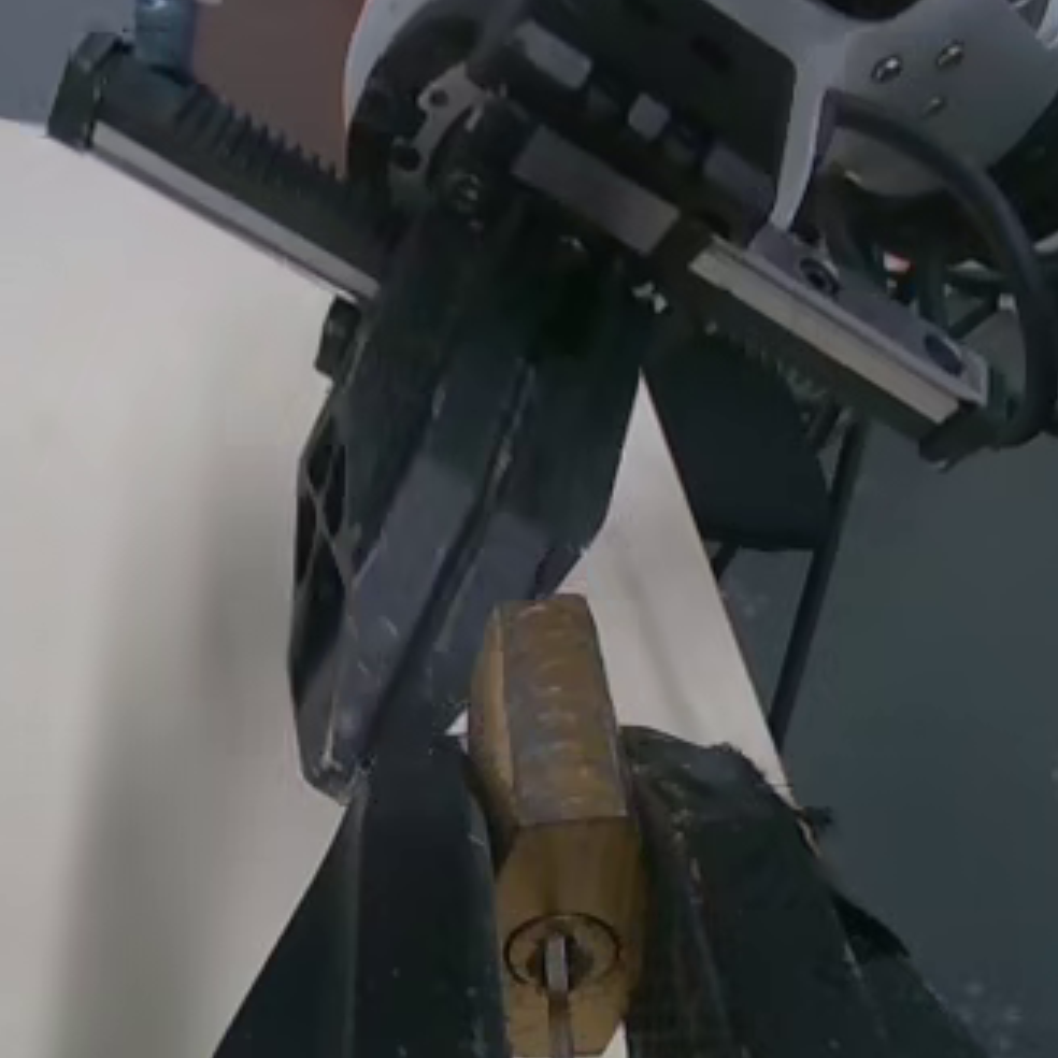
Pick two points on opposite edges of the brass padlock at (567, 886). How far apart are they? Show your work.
Actual span ≈ 3.5 cm
Endpoints: (528, 603), (592, 1057)
Span in the image = sqrt((592 - 528)^2 + (1057 - 603)^2) = 458 px
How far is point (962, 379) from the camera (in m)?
0.153
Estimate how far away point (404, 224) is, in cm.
16.0
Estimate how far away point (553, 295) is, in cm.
13.9
